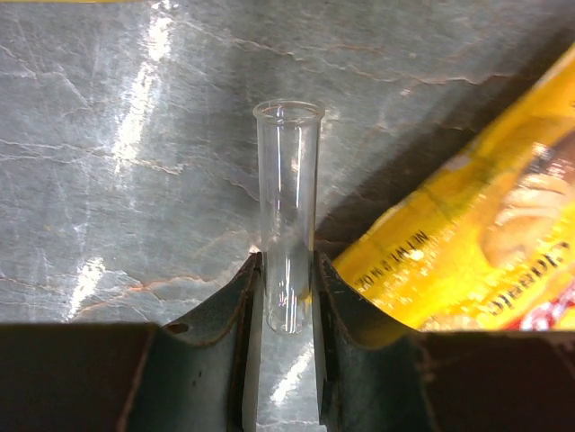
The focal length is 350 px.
[request] How far from the camera would you say pixel <181, 76> is?
[reply] 13 cm
[request] Which is the closer of the two, pixel <526, 188> or pixel <533, 343>?
[reply] Pixel <533, 343>
[request] Report the depth value at pixel <286, 73>.
[reply] 14 cm
[request] Tell me if pixel <74, 287> is nearer to the camera than 26 cm. Reply YES or NO.
[reply] YES
